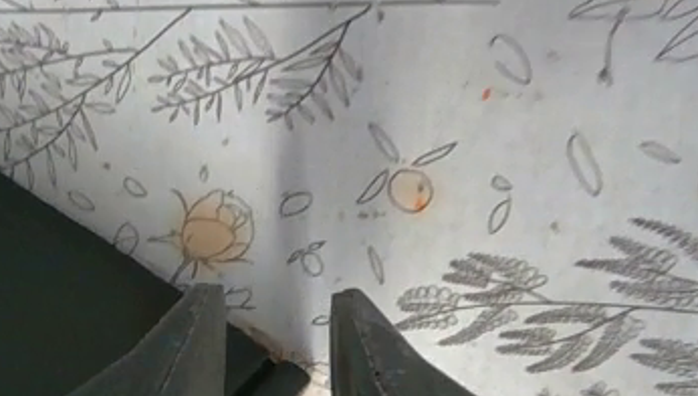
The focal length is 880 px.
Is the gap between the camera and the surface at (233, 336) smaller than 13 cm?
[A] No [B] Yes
A

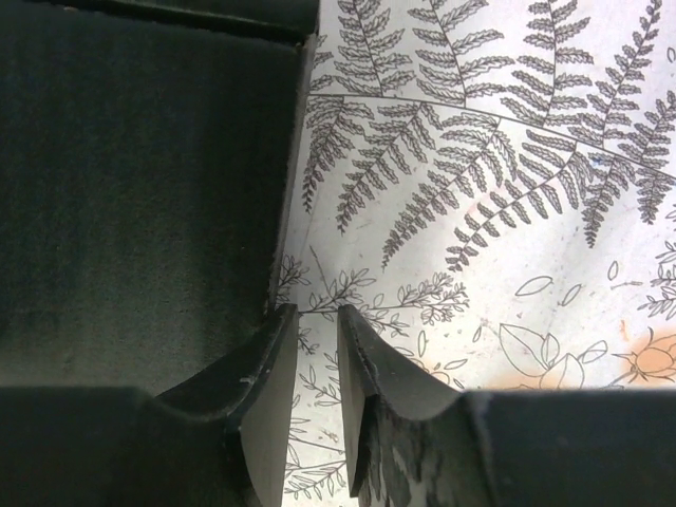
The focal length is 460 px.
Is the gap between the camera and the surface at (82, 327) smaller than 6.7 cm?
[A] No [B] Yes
A

